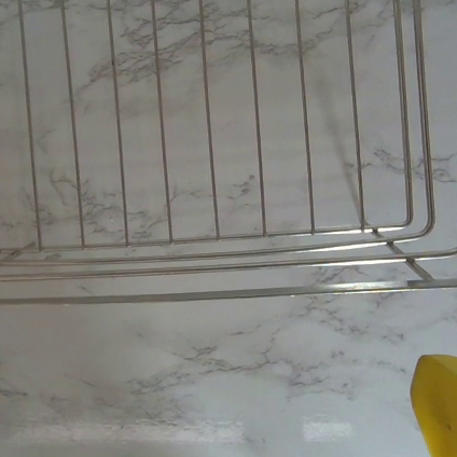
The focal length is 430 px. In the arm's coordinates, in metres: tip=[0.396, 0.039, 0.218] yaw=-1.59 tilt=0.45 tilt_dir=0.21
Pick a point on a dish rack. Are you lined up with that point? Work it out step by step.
Dish rack: pixel (122, 126)
Spot straight below the gripper: (236, 266)
Offset right in the image ≈ -0.081 m
Offset up in the image ≈ 0.098 m
Image right, in the arm's axes = (cos(yaw), sin(yaw)) = (cos(-1.59), sin(-1.59)) = (-0.019, -1.000)
Image up, in the arm's axes = (-sin(yaw), cos(yaw)) = (1.000, -0.019)
Move = offset right × image right + offset up × image up = -0.081 × (-0.019, -1.000) + 0.098 × (1.000, -0.019) = (0.100, 0.079) m
Goal = tip + move = (0.396, 0.039) + (0.100, 0.079) = (0.496, 0.118) m
Distance to move = √(0.100² + 0.079²) = 0.127 m
Lined up (within 0.02 m)? 0.127 ≥ 0.02, so no
